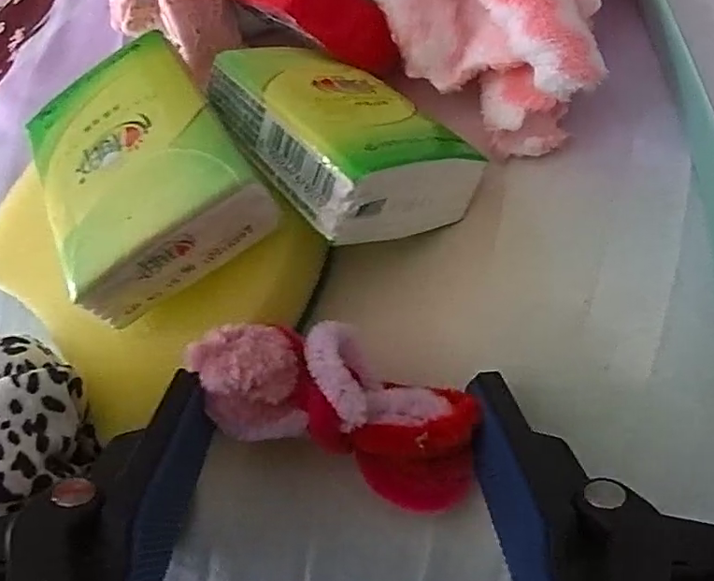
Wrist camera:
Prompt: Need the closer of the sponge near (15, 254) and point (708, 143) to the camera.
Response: point (708, 143)

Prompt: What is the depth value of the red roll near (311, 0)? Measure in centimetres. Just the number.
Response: 14.2

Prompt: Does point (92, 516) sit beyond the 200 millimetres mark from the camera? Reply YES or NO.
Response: NO

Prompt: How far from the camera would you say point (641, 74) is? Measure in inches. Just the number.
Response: 6.2

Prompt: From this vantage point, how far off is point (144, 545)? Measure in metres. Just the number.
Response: 0.075

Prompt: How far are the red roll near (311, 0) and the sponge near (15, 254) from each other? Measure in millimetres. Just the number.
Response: 111

